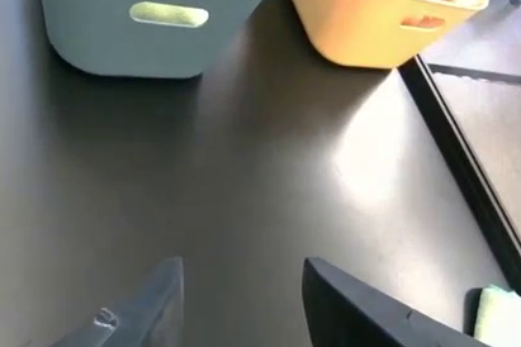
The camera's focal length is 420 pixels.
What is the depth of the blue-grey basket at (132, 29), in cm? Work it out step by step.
Real size ≈ 15.5 cm
Edge pixels: (47, 31), (236, 31)
Size in the image = 236 - 47 = 189 px
Depth = focal length * real size / size in the image = 420 * 15.5 / 189 = 34.4 cm
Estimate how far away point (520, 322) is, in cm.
38.6
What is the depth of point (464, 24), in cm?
257.3
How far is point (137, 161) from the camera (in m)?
0.349
